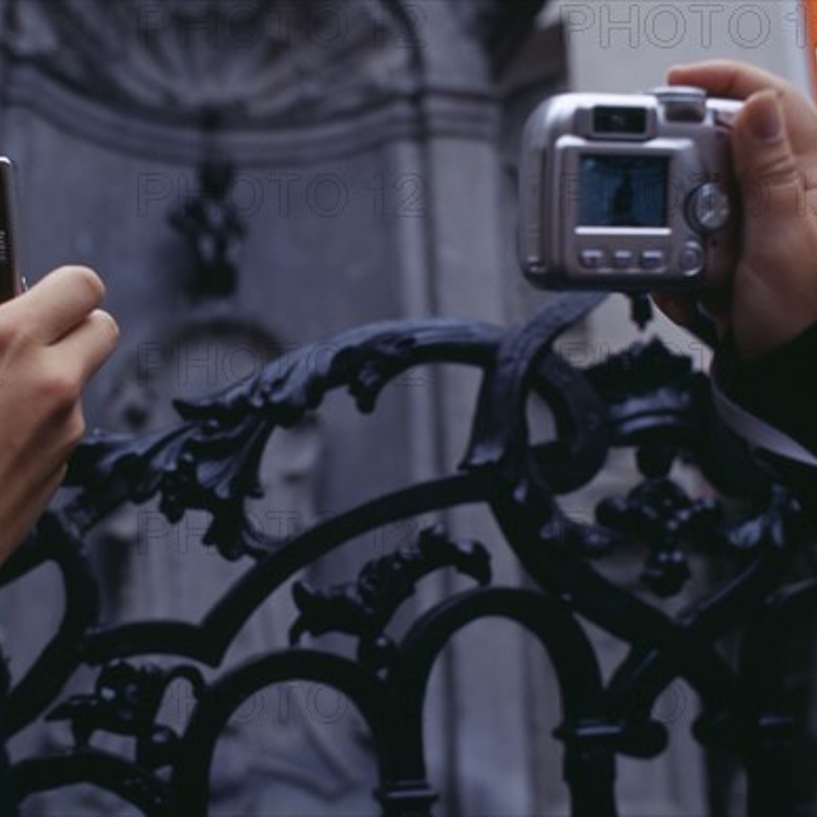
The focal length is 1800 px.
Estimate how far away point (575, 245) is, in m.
0.816
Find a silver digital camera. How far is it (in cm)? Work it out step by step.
Location: (628, 191)
Endpoints: (520, 220), (729, 163)
Size in pixels = √((729 − 520)² + (220 − 163)²) = 217 px
True size ≈ 9.9 cm
Distance from the camera = focal length × true size / size in pixels = 1800 × 9.9 / 217 = 82.1 cm
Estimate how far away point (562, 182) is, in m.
0.822
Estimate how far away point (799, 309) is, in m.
0.759
